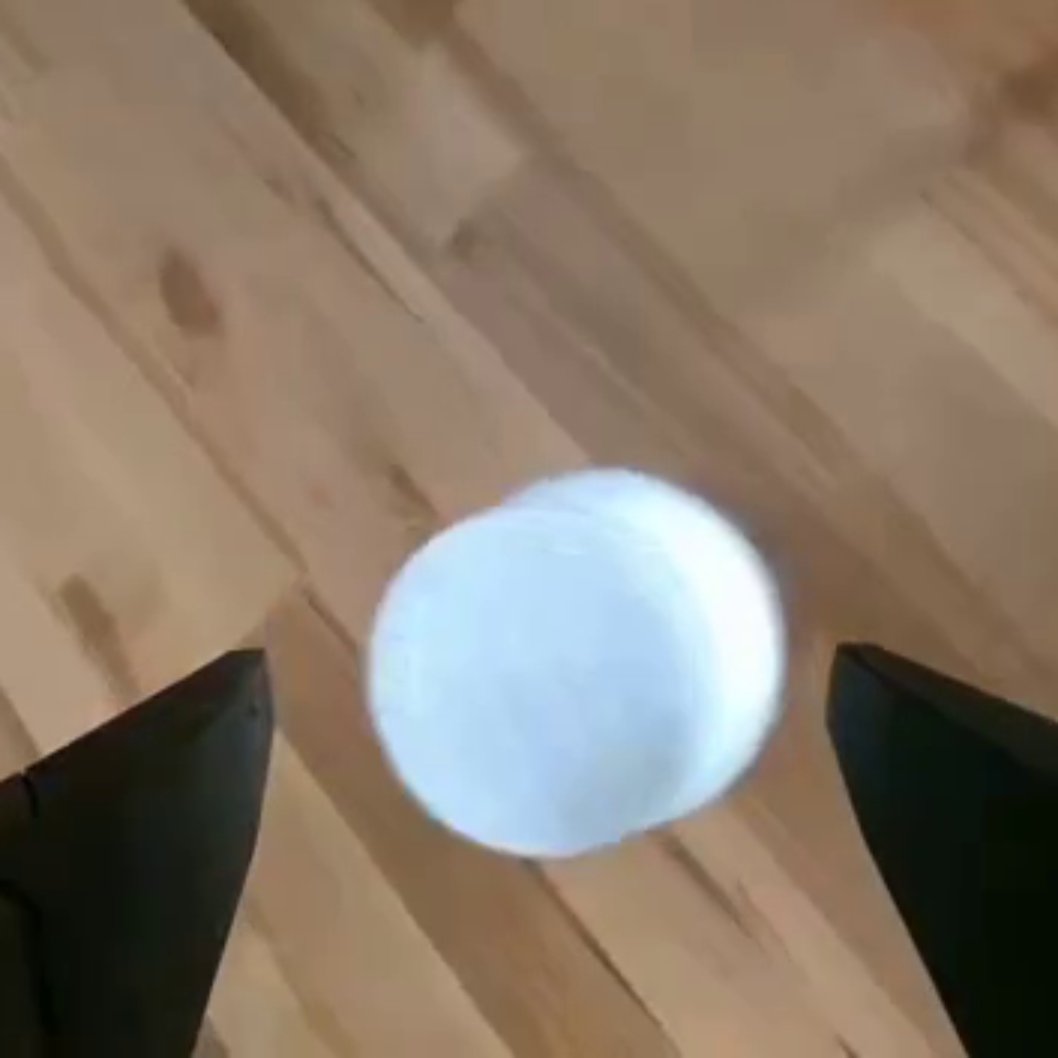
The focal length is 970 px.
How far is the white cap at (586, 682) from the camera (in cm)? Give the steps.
Real size ≈ 4.8 cm
Edge pixels: (503, 508), (655, 824)
Size in pixels = √((655 - 503)² + (824 - 508)²) = 351 px
Distance = focal length × real size / size in pixels = 970 × 4.8 / 351 = 13.3 cm
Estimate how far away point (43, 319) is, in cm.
34.7
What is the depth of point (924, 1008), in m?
0.236
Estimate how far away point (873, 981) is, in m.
0.240
